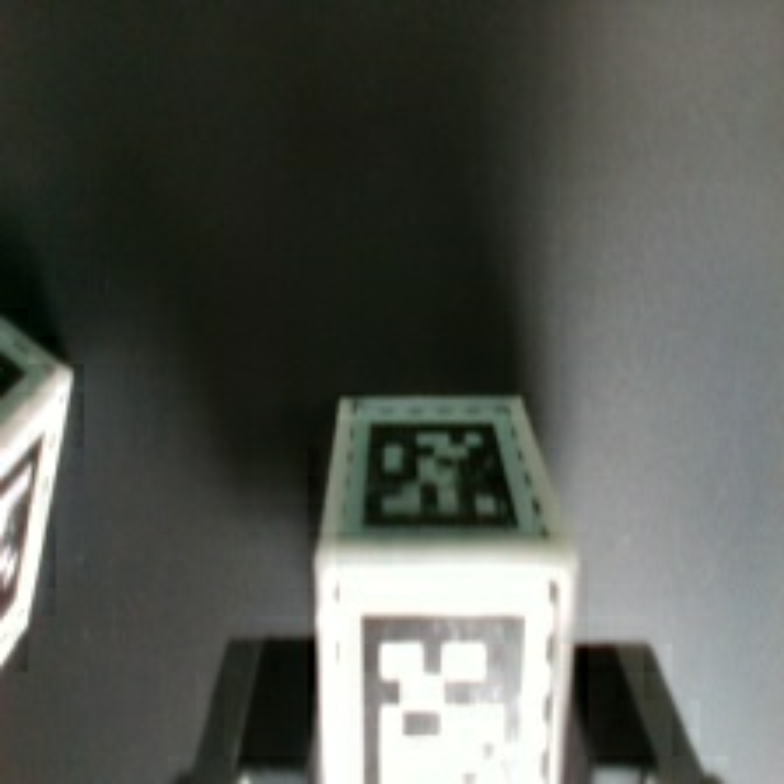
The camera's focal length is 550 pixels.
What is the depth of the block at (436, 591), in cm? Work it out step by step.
Physical size ~ 2.9 cm
Endpoints: (316, 591), (572, 591)
Apparent size = 572 - 316 = 256 px
Distance = focal length * physical size / apparent size = 550 * 2.9 / 256 = 6.2 cm
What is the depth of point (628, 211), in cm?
8.7
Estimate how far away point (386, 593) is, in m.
0.062
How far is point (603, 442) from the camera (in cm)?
9.4
